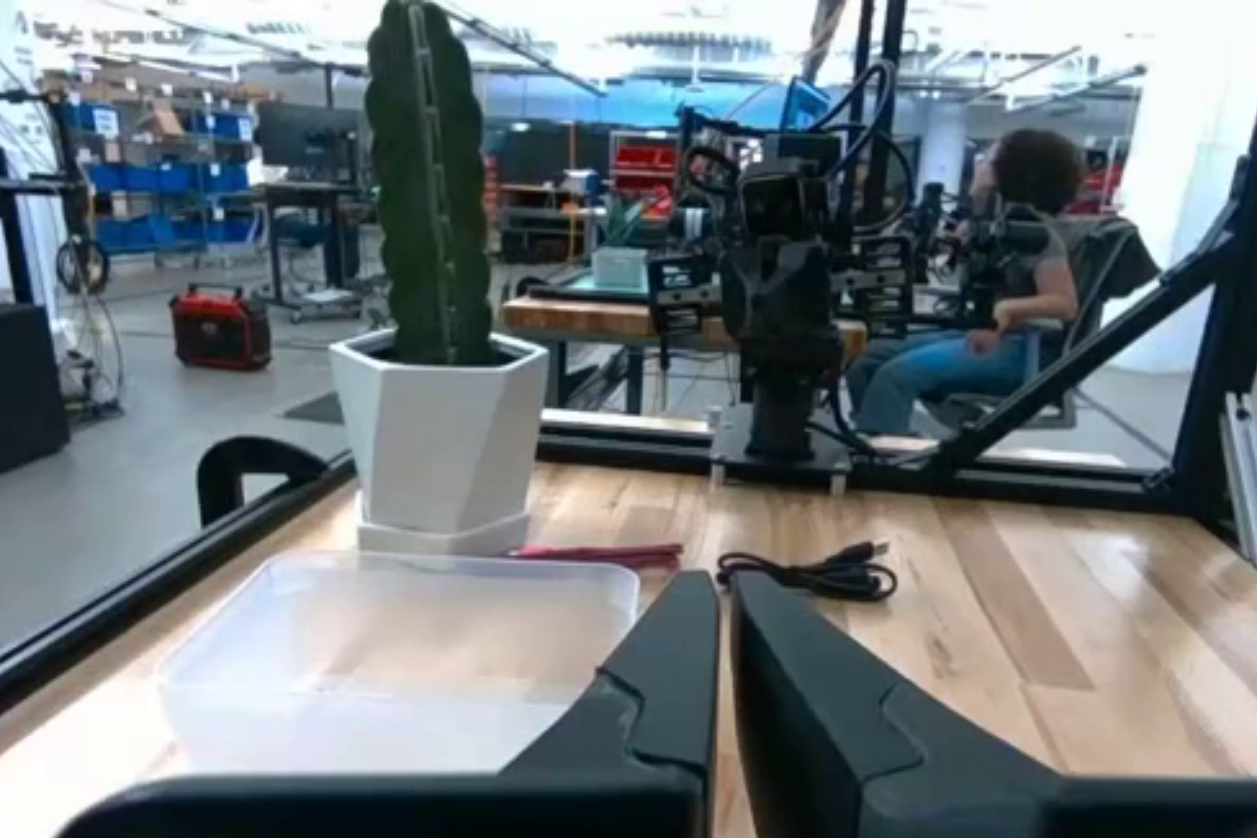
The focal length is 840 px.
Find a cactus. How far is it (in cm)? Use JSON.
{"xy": [422, 111], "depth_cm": 50.9}
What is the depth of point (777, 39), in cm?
451.2
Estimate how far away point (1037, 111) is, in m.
4.561
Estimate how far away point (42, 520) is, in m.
2.580
